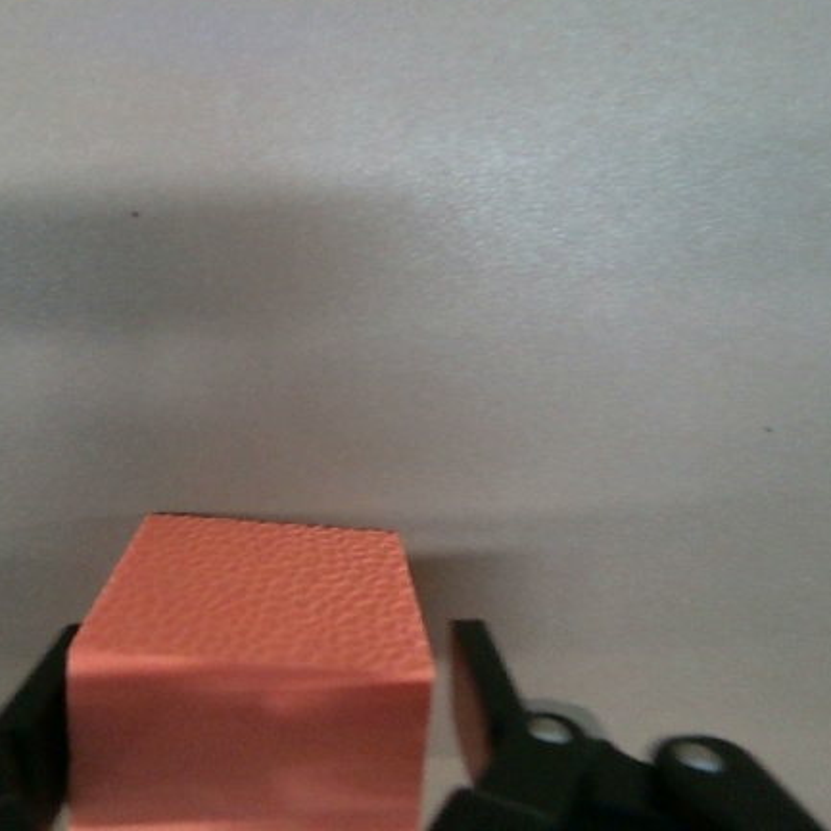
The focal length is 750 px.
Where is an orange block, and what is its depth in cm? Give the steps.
Pixel: (252, 663)
Edge pixels: (68, 672), (432, 672)
Apparent span = 432 - 68 = 364 px
Physical span ≈ 6.0 cm
Depth = focal length × physical span / apparent span = 750 × 6.0 / 364 = 12.4 cm
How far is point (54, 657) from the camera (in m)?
0.136
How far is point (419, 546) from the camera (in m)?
0.177
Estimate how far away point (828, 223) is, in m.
0.160
